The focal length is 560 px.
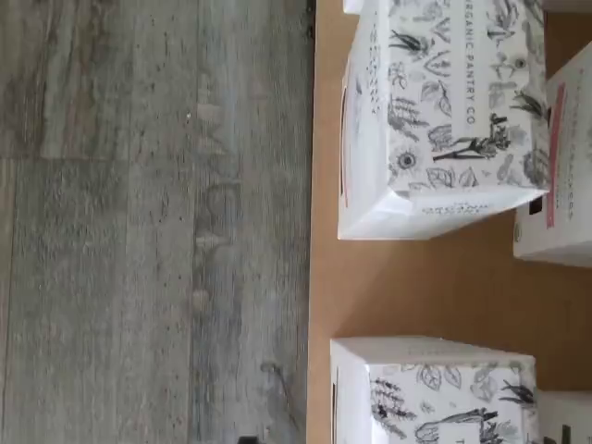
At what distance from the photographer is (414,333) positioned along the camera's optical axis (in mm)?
391

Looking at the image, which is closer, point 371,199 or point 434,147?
point 434,147

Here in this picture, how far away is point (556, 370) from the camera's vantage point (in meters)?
0.389

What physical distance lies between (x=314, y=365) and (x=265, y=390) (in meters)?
0.083

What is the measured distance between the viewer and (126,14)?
1.575ft

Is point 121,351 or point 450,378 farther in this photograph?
point 121,351

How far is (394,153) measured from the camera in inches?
8.63

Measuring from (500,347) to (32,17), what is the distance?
459 mm

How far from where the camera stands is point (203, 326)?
1.491 feet

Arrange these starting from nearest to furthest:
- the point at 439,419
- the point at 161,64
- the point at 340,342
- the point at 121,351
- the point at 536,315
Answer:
1. the point at 439,419
2. the point at 340,342
3. the point at 536,315
4. the point at 121,351
5. the point at 161,64

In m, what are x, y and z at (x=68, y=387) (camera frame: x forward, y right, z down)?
(0.442, -0.185, 0.122)

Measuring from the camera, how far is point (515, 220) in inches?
15.58

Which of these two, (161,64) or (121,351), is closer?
(121,351)

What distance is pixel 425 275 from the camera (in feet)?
1.296

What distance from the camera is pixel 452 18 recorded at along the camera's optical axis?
22.4cm

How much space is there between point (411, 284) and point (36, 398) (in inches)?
11.94

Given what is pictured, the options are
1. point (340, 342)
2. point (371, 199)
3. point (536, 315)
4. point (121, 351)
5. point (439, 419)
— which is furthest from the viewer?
point (121, 351)

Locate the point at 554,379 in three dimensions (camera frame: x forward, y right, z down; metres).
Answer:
(0.388, 0.173, 0.102)

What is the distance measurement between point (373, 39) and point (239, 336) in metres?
0.280

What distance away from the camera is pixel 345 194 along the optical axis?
342 millimetres

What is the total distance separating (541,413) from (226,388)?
0.766 ft

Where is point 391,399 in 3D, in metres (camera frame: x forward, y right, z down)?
(0.205, 0.032, 0.061)

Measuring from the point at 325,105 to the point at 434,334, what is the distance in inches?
7.16
